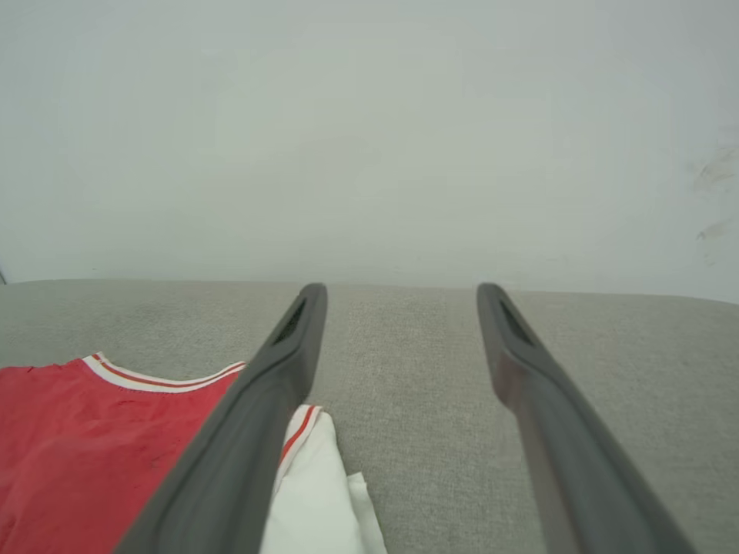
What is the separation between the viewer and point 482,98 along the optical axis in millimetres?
507

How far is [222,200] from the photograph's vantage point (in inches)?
26.23

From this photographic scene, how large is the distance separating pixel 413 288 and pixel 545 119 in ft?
1.00

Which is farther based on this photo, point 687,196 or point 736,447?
point 687,196

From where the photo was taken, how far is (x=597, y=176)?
0.52 meters

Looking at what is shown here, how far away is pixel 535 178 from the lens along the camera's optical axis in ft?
1.76

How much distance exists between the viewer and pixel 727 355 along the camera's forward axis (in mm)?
298

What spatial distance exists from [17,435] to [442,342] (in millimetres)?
328

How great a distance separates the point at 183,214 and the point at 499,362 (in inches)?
28.65

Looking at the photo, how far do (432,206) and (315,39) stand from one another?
292 mm

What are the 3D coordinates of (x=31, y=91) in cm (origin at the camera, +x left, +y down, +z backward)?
(59.6, -32.6, -66.2)

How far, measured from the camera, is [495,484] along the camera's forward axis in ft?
0.70

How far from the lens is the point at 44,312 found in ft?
1.54

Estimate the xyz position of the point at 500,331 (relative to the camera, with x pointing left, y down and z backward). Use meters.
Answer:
(-0.030, 0.012, -0.084)

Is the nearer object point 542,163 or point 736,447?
point 736,447

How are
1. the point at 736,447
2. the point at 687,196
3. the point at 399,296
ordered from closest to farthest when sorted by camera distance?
1. the point at 736,447
2. the point at 399,296
3. the point at 687,196

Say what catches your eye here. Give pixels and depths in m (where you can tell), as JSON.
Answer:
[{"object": "garment", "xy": [58, 455]}, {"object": "pale wall", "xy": [398, 138], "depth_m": 0.557}]

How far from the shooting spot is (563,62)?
468mm
